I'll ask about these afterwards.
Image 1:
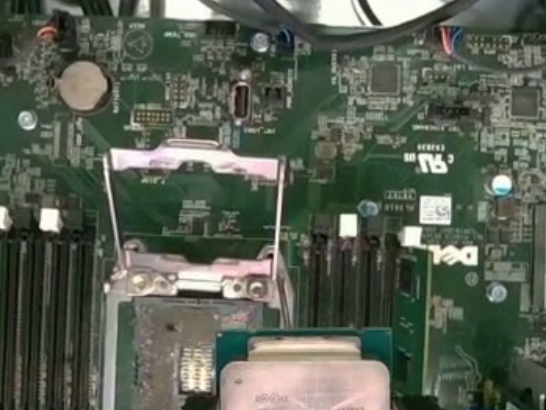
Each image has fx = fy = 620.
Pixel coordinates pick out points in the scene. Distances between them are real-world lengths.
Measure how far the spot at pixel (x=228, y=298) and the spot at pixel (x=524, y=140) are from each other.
About 0.137m.
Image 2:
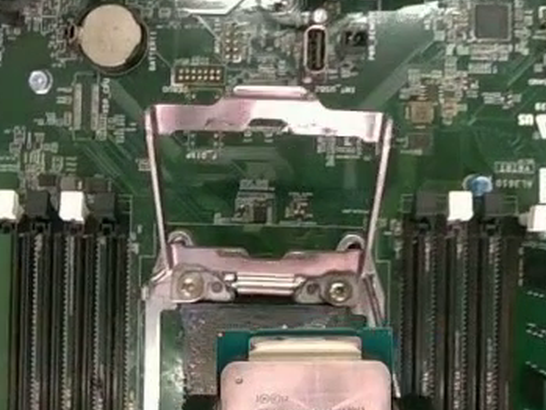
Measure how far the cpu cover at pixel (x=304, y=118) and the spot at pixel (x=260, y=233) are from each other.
About 0.039m.
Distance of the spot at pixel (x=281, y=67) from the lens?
About 0.199m.
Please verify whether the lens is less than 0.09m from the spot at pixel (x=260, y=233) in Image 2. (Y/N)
N.
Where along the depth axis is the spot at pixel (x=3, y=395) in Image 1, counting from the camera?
About 0.252m.
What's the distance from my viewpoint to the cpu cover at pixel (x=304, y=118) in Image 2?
About 0.197m.
